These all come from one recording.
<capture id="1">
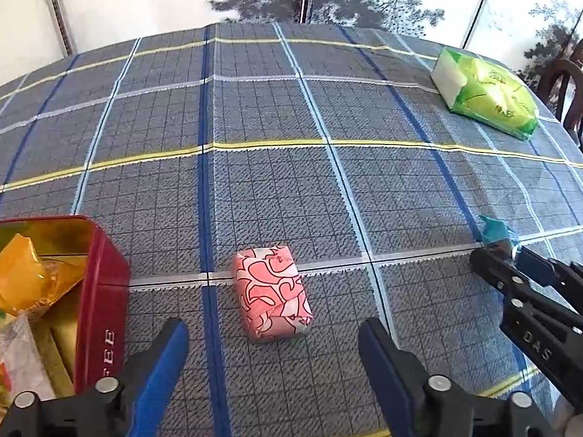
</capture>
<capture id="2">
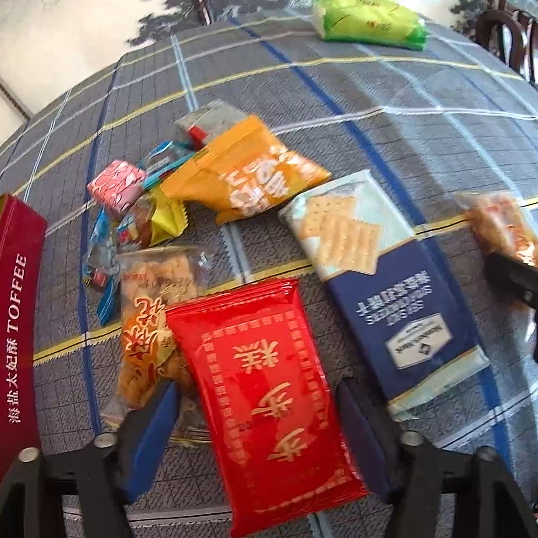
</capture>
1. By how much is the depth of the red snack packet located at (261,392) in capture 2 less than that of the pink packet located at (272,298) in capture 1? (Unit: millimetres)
45 millimeters.
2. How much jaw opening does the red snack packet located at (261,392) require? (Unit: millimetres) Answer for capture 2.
48 millimeters.
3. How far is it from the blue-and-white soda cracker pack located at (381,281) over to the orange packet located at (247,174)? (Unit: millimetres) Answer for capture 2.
77 millimeters.
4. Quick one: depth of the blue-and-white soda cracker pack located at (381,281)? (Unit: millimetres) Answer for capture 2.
117 millimeters.
